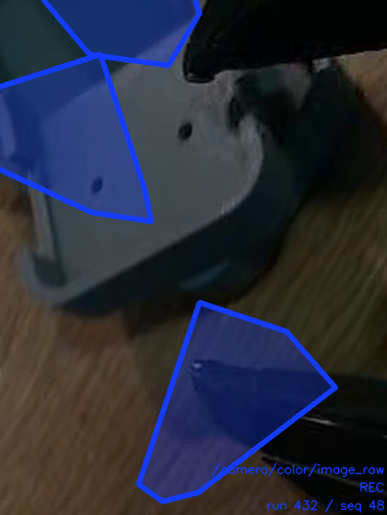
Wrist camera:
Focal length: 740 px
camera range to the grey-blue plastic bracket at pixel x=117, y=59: 13.7 cm
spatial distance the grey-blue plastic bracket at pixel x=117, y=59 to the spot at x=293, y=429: 8.2 cm
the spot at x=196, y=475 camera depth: 11.6 cm
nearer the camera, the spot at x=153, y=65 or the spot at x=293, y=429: The spot at x=293, y=429
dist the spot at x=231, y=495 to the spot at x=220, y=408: 2.5 cm
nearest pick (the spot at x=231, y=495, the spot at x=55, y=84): The spot at x=231, y=495
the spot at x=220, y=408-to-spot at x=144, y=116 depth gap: 3.3 cm
